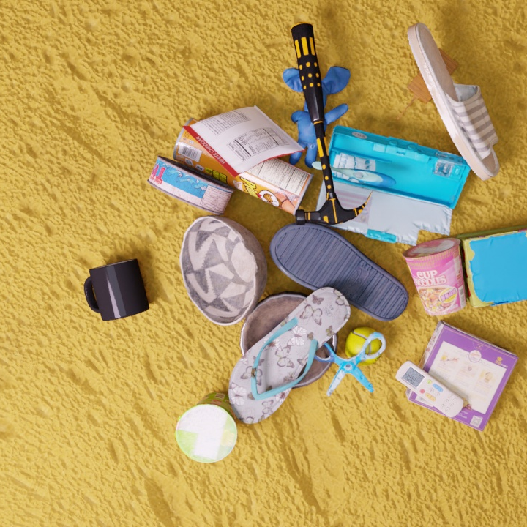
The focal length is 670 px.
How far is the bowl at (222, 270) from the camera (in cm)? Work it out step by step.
Edge pixels: (222, 217), (222, 325)
Actual span across the view: about 17.7 cm
Apparent span = 325 - 217 = 108 px
Depth = focal length * actual span / apparent span = 670 * 17.7 / 108 = 109.8 cm
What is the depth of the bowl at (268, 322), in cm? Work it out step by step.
Edge pixels: (267, 296), (302, 387)
Actual span across the view: about 16.3 cm
Apparent span = sqrt((302 - 267)^2 + (387 - 296)^2) = 97 px
Depth = focal length * actual span / apparent span = 670 * 16.3 / 97 = 112.6 cm
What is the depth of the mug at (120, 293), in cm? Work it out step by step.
Edge pixels: (85, 298), (144, 284)
Actual span across the view: about 10.0 cm
Apparent span = sqrt((144 - 85)^2 + (298 - 284)^2) = 61 px
Depth = focal length * actual span / apparent span = 670 * 10.0 / 61 = 109.8 cm
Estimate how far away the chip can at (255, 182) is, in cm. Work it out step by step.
Edge pixels: (177, 138), (304, 194)
Actual span across the view: about 22.5 cm
Apparent span = sqrt((304 - 177)^2 + (194 - 138)^2) = 139 px
Depth = focal length * actual span / apparent span = 670 * 22.5 / 139 = 108.5 cm
